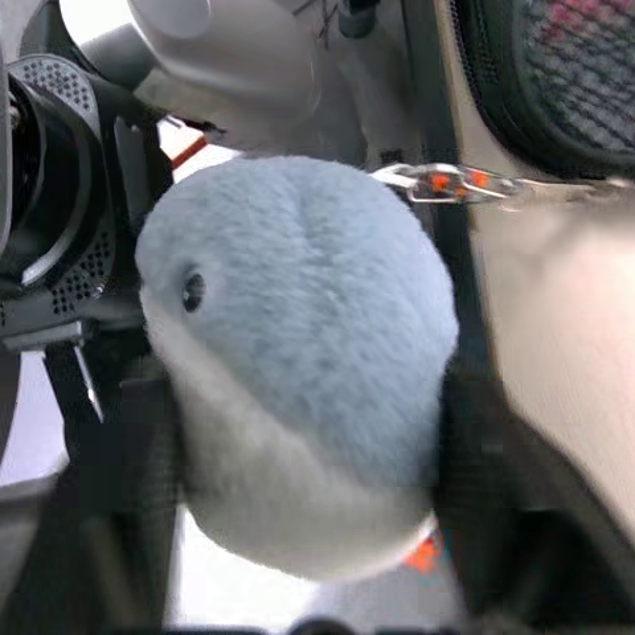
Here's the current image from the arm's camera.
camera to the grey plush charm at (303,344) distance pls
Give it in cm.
7.1 centimetres
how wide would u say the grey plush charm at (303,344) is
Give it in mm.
47 millimetres
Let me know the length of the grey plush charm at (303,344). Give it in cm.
7.1 centimetres
